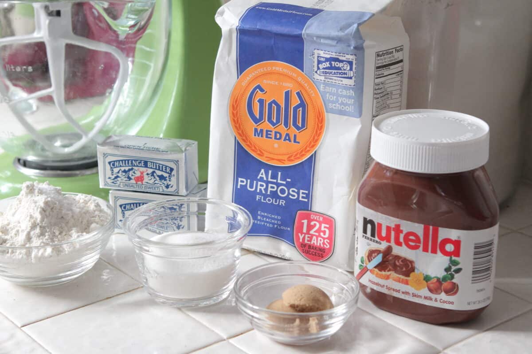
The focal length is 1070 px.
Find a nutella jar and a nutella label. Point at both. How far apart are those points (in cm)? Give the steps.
Nutella jar: pixel (428, 217), depth ≈ 73.1 cm
Nutella label: pixel (426, 261), depth ≈ 73.9 cm
Difference in the image plane ≈ 3.1 cm
Depth difference = 73.9 - 73.1 = 0.8 cm
Total distance = sqrt(difference in the image plane^2 + depth difference^2) = sqrt(3.1^2 + 0.8^2) = 3.2 cm
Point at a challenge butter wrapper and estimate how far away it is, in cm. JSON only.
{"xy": [148, 164], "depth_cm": 88.4}
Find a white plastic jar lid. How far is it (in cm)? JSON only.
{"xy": [430, 141], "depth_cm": 72.6}
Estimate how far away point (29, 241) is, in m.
0.81
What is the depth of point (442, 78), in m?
0.86
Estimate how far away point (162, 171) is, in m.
0.88
